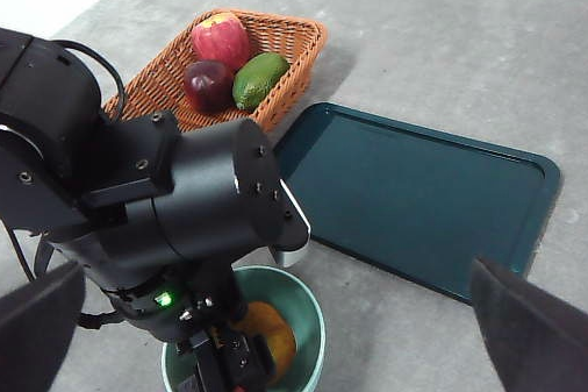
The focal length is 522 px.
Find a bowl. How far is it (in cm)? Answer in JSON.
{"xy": [310, 320], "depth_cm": 38.9}
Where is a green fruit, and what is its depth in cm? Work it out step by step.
Location: (259, 78)
Opposite edges: (235, 102), (280, 57)
Size in pixels = sqrt((280 - 235)^2 + (102 - 57)^2) = 64 px
Real size: about 7.4 cm
Depth = focal length * real size / size in pixels = 522 * 7.4 / 64 = 60.4 cm
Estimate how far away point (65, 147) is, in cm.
22.4
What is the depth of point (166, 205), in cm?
24.6
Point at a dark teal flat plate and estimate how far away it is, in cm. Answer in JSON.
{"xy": [418, 203], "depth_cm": 48.3}
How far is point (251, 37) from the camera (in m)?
0.670
